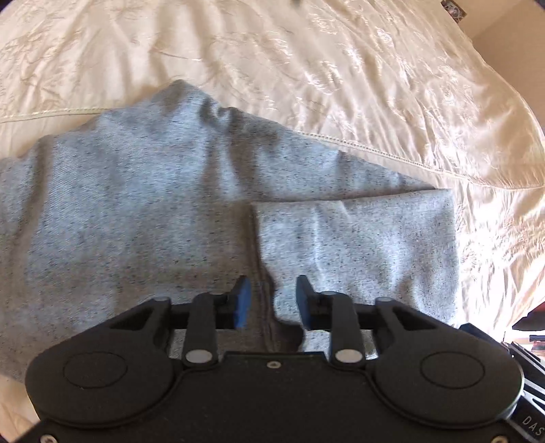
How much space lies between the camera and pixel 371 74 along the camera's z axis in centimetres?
31.9

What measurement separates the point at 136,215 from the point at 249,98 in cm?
15.7

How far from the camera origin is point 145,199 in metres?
0.173

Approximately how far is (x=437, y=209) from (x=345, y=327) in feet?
0.892

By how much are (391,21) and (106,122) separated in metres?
0.642

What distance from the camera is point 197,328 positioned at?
7.3 centimetres

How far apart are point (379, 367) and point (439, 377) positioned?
0.017 metres

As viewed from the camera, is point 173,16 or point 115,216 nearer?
point 115,216

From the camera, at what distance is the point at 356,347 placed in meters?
0.064

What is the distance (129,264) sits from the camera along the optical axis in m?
0.163

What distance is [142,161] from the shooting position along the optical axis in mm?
170

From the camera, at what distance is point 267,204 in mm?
196

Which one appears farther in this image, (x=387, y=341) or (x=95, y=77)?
(x=95, y=77)

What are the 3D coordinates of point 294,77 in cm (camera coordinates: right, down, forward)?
(2.0, -17.2, 26.1)

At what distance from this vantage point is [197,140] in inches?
7.46

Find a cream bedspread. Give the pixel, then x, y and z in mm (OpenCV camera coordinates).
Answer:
[340, 68], at (87, -214, 295)

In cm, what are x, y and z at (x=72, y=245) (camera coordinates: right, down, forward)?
(-15.8, 1.7, 14.8)

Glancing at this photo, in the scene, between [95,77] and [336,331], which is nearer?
[336,331]
